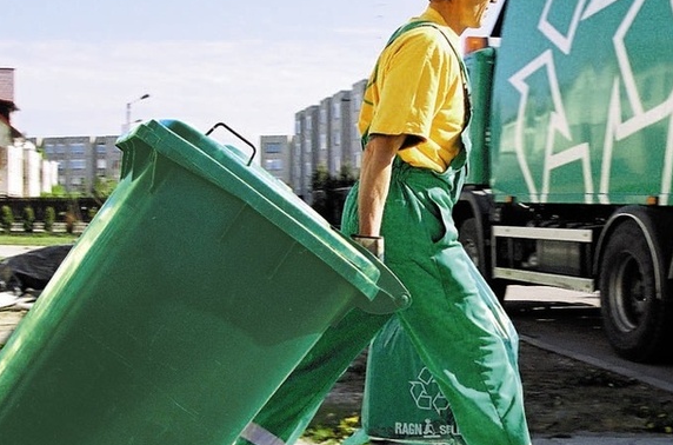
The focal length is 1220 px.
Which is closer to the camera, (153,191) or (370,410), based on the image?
(153,191)

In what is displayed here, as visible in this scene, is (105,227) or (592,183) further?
(592,183)

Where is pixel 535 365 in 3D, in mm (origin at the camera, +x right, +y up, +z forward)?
(1299, -933, 7894)

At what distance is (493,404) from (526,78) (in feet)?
22.2

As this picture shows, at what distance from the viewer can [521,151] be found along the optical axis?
1014 centimetres

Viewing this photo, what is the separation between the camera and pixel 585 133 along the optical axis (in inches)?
346

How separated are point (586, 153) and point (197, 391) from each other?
21.0 feet

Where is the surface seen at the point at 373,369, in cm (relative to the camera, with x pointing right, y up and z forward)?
(12, -49, 406)

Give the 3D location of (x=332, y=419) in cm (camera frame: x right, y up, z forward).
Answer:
(-2, -92, 578)

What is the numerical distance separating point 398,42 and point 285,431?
1.18m

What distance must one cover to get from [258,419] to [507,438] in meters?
0.72

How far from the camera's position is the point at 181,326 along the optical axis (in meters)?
2.79

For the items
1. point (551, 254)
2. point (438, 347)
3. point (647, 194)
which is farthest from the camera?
point (551, 254)

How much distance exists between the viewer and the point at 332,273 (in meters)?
2.85

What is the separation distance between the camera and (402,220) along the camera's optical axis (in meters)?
3.54

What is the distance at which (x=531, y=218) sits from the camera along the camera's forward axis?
10.5 m

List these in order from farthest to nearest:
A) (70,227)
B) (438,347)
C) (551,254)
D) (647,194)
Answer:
1. (70,227)
2. (551,254)
3. (647,194)
4. (438,347)

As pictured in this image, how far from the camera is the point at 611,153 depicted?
8.34 m

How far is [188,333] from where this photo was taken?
2.79 meters

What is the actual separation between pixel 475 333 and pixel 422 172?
0.49 metres

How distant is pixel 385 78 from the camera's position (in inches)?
140

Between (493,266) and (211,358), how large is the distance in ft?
27.0

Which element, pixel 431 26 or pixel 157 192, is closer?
pixel 157 192
